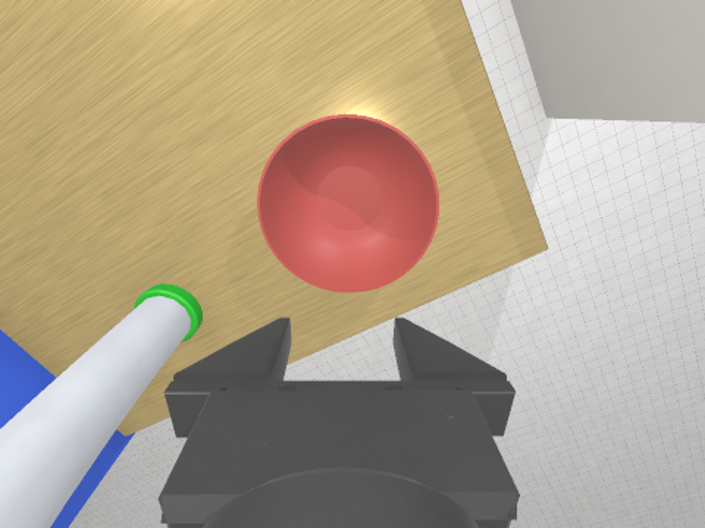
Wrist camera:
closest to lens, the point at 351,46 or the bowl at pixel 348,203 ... The point at 351,46
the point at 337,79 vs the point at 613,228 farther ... The point at 613,228
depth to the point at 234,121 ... 38 cm
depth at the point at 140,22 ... 34 cm
